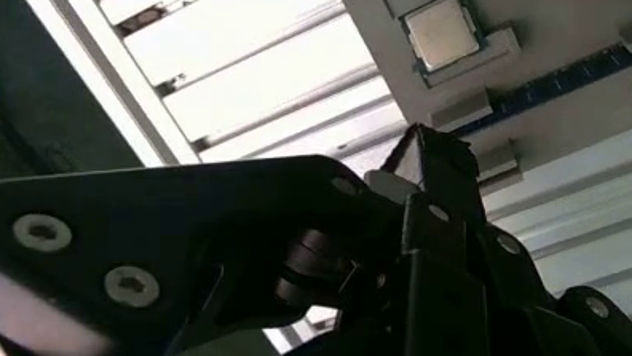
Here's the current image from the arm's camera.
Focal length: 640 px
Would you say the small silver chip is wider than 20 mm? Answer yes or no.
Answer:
Yes.
